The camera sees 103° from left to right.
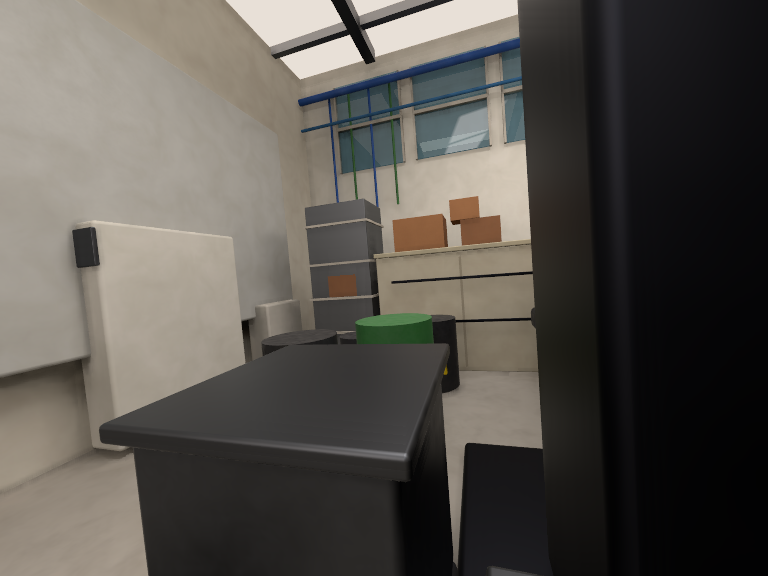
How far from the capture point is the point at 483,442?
1.910 m

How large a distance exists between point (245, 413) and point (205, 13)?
4.720 metres

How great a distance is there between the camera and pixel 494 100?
14.620ft

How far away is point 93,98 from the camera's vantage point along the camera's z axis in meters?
2.146

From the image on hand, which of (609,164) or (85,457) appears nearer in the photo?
(609,164)

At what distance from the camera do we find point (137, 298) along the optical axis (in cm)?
218.2

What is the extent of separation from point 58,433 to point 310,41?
5.197 m

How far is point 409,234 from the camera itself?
3341 mm

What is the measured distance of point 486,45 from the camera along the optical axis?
443.8 centimetres

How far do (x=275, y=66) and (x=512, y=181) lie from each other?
13.073 ft

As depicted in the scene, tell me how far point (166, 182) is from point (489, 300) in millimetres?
3177

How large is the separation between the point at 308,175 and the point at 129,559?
5.184 m

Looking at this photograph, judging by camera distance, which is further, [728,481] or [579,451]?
[579,451]

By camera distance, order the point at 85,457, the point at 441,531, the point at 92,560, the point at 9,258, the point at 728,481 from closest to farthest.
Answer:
the point at 728,481
the point at 441,531
the point at 92,560
the point at 9,258
the point at 85,457

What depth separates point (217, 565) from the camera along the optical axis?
21.77 inches

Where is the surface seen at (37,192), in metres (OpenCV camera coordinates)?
(-2.092, -0.577, 1.839)

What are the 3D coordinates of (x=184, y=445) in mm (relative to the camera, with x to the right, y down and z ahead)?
(-338, 267, 515)

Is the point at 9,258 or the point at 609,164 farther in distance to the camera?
the point at 9,258

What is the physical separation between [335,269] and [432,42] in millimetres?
3935

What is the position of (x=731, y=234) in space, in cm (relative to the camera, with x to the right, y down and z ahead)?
(44.7, -6.9, 39.2)

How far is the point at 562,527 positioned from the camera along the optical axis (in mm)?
787

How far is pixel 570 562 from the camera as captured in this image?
72.7cm

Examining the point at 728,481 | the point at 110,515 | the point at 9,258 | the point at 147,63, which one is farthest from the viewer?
the point at 147,63
